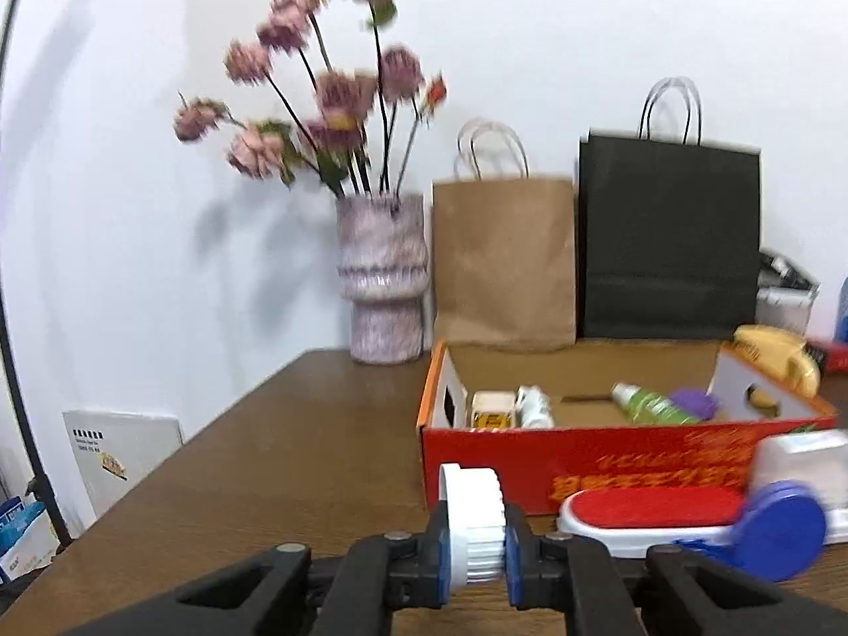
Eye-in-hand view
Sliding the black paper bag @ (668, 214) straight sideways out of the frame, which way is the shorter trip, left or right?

Right

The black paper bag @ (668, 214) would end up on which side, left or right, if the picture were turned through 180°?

Left

